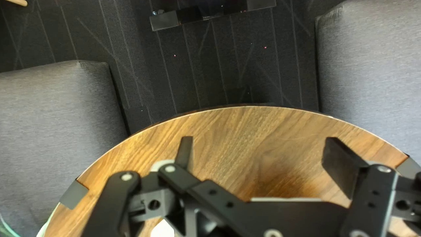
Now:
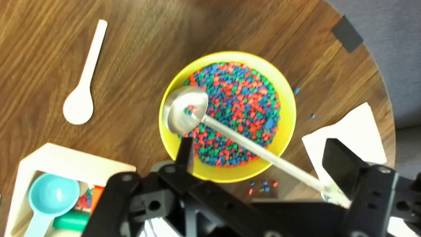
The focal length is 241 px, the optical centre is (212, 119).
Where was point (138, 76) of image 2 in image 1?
hidden
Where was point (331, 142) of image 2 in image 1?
on the gripper
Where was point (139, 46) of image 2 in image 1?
hidden
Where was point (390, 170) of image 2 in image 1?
on the gripper
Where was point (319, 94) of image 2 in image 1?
hidden
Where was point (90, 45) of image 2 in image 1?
hidden
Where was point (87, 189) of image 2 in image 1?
out of view
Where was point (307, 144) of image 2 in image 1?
out of view
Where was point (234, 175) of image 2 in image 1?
out of view
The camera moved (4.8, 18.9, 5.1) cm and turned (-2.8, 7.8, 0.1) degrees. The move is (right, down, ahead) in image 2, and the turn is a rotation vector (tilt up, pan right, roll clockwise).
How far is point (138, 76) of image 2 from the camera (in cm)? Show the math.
Same point in image 1: hidden, so can't triangulate
Estimated depth ~ 34.1 cm
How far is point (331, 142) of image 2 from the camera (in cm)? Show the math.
Same point in image 1: it moves with the camera, so can't triangulate
Estimated depth ~ 14.8 cm
